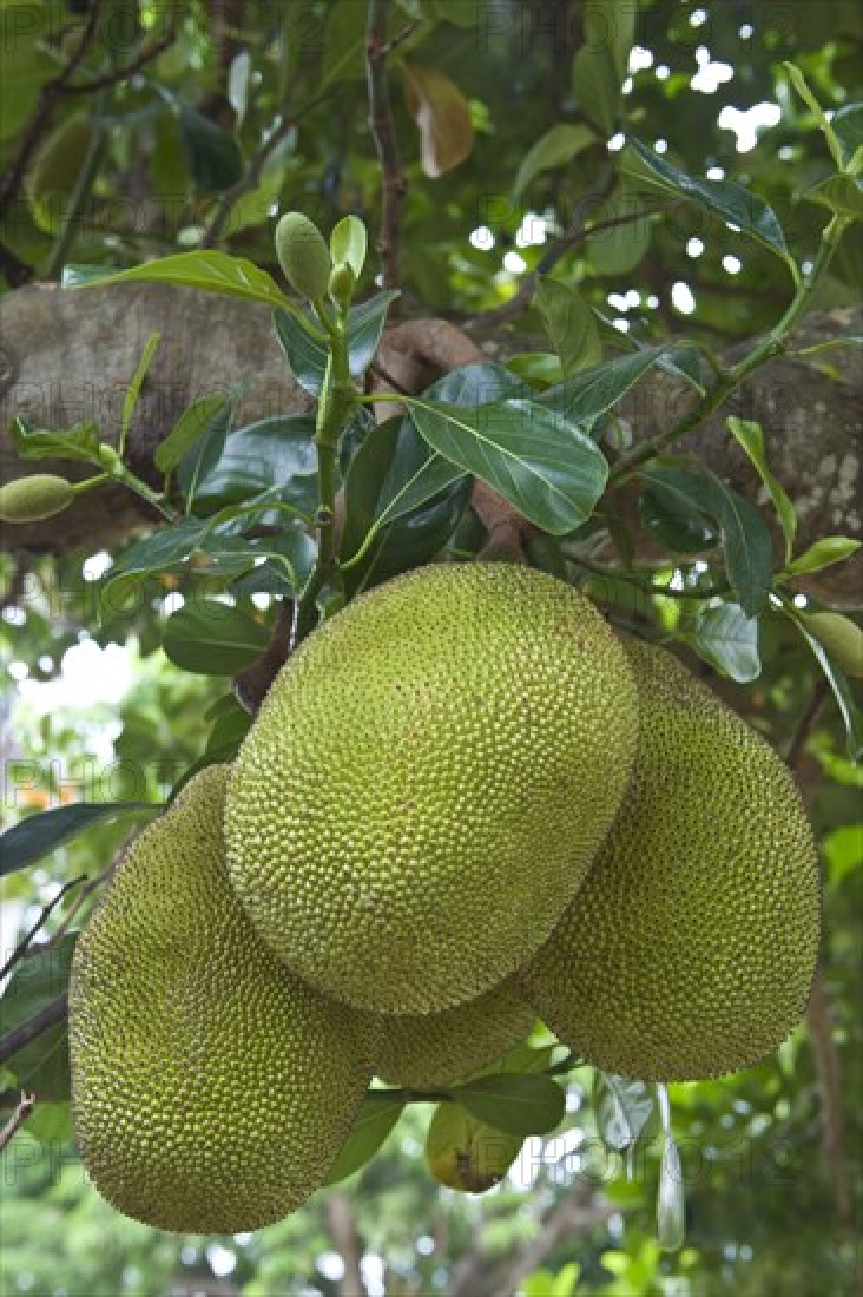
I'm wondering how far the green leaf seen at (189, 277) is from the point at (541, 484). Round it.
1 foot
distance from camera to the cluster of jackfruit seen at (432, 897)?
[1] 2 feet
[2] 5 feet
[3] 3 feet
2
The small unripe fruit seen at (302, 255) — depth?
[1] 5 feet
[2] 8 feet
1
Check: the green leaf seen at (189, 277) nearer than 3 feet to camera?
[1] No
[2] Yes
1
